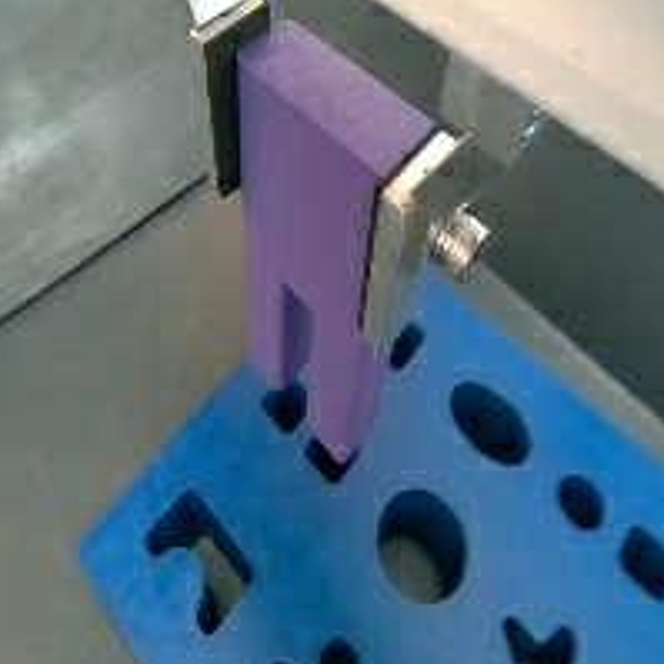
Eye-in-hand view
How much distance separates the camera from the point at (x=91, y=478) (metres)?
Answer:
0.312 m
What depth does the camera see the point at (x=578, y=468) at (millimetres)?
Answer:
277 mm
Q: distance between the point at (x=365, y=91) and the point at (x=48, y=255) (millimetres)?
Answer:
335 mm
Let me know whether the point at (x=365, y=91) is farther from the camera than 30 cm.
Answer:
no
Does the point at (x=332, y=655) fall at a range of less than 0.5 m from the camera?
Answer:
yes
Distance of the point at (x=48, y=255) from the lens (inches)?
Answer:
14.8 in
